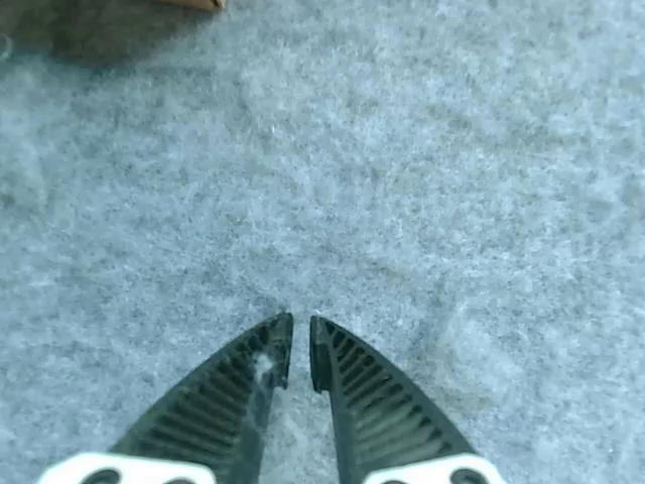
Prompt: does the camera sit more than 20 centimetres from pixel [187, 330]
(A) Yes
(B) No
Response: (B)

